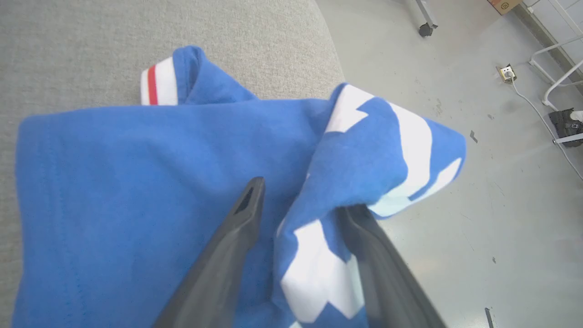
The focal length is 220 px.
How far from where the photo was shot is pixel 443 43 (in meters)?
0.97

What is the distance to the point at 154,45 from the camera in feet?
0.49

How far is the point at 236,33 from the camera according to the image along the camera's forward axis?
0.18m

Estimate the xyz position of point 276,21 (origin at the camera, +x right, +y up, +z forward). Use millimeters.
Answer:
(-13, 131, 204)

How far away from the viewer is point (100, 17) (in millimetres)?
140

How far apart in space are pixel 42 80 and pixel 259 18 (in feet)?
0.52

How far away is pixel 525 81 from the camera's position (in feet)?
3.93

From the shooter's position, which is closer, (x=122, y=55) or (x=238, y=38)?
(x=122, y=55)

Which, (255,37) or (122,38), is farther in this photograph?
(255,37)

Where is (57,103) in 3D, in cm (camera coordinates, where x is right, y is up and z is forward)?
(-12.5, 3.2, 11.4)

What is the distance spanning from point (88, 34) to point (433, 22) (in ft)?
3.75

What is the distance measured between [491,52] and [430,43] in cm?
52.6

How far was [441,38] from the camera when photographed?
3.237 feet

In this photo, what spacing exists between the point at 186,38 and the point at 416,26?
1107 millimetres

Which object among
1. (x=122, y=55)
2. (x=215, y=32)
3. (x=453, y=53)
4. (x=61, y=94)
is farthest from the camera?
(x=453, y=53)

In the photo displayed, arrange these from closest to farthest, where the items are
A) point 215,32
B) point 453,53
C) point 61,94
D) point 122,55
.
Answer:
point 61,94 < point 122,55 < point 215,32 < point 453,53

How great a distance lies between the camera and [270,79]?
6.89 inches

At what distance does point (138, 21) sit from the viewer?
150 mm

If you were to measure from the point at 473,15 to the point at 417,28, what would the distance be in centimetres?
69.9

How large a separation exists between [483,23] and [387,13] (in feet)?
2.85

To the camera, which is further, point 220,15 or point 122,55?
point 220,15

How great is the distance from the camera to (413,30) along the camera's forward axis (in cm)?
91.5

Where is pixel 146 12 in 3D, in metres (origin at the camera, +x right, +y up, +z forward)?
(-0.103, 0.109, 0.155)
